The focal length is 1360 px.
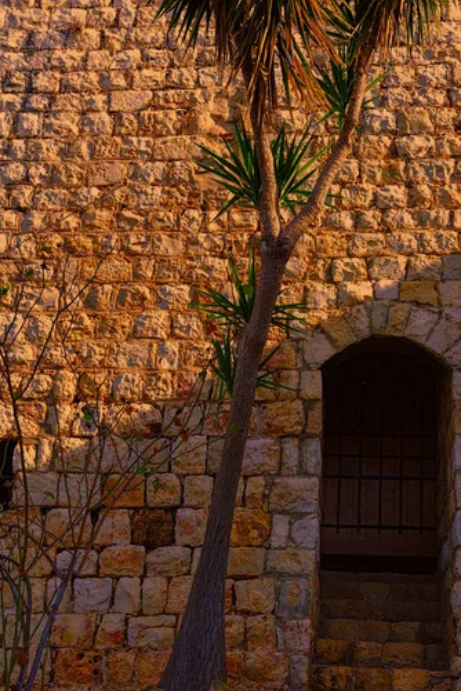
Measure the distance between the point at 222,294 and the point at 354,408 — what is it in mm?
1657

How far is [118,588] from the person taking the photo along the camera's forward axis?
329 inches

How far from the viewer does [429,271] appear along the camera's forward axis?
8937 mm

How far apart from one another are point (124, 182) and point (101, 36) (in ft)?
4.05

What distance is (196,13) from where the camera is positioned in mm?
7486

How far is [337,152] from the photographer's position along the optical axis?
7535 millimetres

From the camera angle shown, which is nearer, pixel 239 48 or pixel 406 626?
pixel 239 48

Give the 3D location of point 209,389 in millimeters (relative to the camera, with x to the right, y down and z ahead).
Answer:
(-139, 287, 8811)

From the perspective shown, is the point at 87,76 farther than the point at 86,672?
Yes

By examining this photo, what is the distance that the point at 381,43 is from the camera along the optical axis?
7.57m

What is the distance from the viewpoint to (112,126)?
379 inches

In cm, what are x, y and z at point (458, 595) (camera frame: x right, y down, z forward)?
(136, 149, 807)

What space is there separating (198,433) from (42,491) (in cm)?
107

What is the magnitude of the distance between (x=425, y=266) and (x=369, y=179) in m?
0.75

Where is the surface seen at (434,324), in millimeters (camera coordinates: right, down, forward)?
(1319, -134, 8802)

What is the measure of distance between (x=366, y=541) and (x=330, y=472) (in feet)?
1.86

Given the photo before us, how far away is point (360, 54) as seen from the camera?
765 centimetres

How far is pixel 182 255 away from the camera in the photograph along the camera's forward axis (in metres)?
9.19

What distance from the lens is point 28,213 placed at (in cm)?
947

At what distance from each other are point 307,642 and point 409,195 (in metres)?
3.09

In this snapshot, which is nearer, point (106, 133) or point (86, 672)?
point (86, 672)
